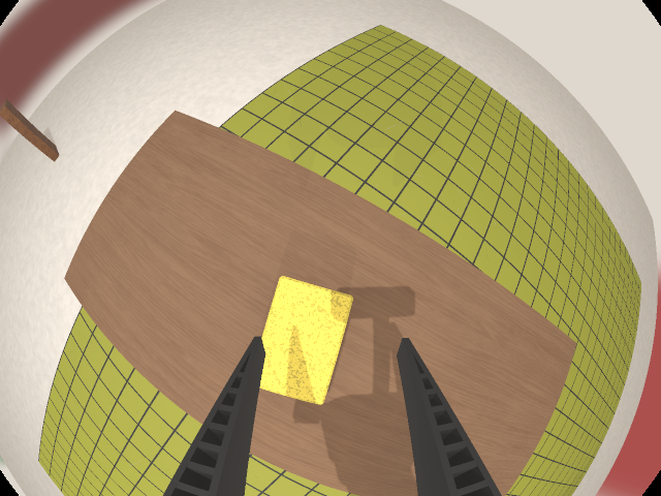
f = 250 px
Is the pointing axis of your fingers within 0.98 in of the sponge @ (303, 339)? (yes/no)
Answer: no
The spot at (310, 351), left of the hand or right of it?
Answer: Should be left.
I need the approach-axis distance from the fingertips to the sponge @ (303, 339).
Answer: 4.3 cm forward.
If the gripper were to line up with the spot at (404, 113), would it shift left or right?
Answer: The answer is right.
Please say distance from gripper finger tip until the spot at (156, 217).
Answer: The fingertips are 23.4 cm from the spot at (156, 217).
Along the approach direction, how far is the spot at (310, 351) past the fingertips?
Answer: 3.6 cm along the approach axis.
